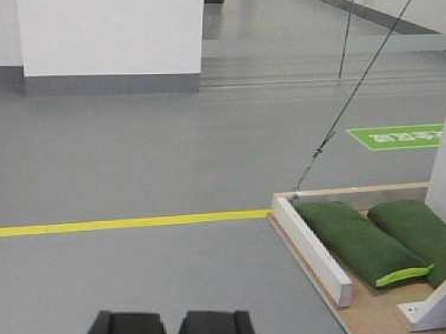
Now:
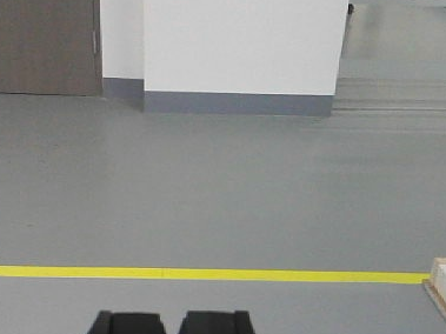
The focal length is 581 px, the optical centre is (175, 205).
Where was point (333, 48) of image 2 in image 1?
[195, 30]
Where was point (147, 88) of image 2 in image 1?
[27, 74]
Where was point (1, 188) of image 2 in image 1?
out of view
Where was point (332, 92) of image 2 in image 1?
[198, 70]
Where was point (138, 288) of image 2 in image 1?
[24, 242]
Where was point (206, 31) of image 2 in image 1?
[78, 17]
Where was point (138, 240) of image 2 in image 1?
[23, 204]
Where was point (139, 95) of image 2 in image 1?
[20, 81]
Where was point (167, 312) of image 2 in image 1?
[51, 257]
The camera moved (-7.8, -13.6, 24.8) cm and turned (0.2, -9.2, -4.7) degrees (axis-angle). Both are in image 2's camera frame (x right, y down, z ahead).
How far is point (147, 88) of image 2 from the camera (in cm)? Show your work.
Same point in image 1: (27, 74)
Lens distortion: small
Without the rotation = (27, 74) rotated by (-0.2, 9.2, 4.7) degrees = (134, 72)
Disparity in y = 72 - 88 = -16 px
Pixels from centre = 72 - 205 = -133 px
Depth = (focal length · move down - pixels from centre · move ahead) / disparity = (581 · (-13.6) - (-133) · 24.8) / (-16) = (-7901.6 - (-3298.4)) / (-16) = -4603.2 / (-16) = 287.7 cm
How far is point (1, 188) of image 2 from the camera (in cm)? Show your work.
Same point in image 1: out of view, so can't triangulate
Depth by eye ≈ 213.0 cm
